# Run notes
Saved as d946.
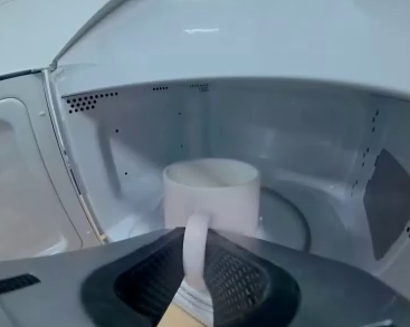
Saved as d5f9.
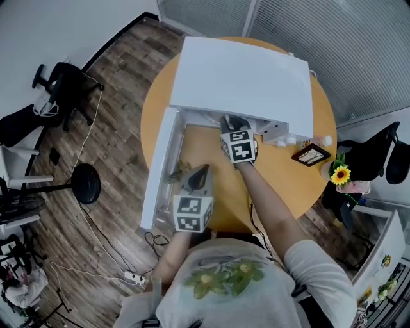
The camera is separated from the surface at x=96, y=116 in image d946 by sixteen centimetres.
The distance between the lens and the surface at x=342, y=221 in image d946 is twenty centimetres.
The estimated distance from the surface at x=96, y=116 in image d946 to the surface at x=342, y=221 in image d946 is thirty-five centimetres.
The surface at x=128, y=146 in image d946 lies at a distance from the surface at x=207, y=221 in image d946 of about seventeen centimetres.
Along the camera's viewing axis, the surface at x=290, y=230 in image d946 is twenty-one centimetres out.
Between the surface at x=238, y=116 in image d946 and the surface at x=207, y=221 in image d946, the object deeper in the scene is the surface at x=238, y=116 in image d946.
